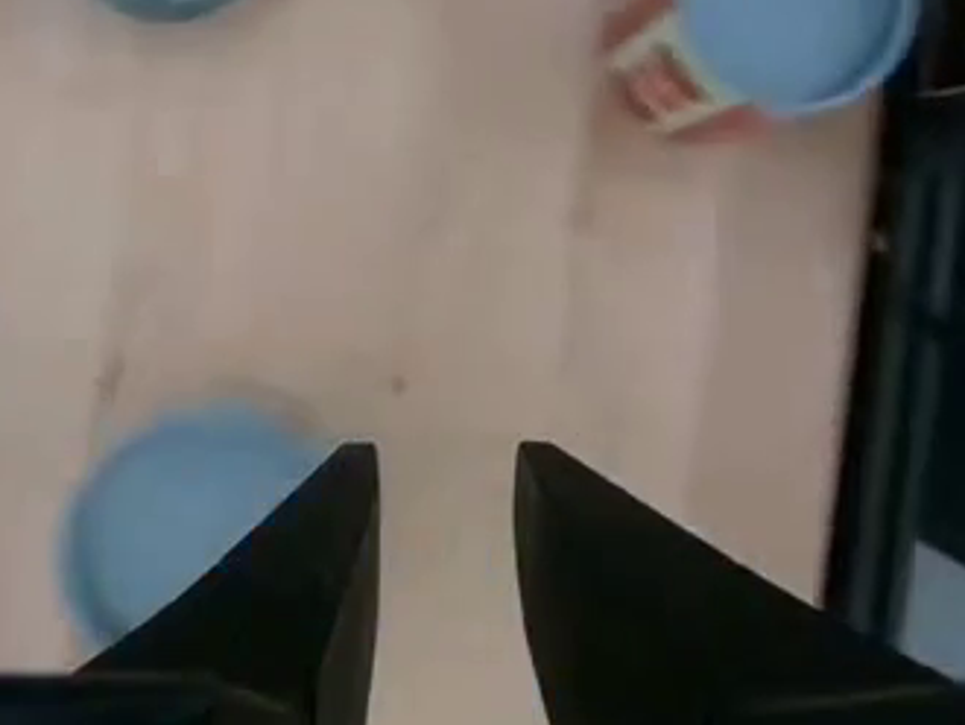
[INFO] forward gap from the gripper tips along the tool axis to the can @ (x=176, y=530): 8.5 centimeters
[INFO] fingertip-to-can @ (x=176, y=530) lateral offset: left by 5.0 centimeters
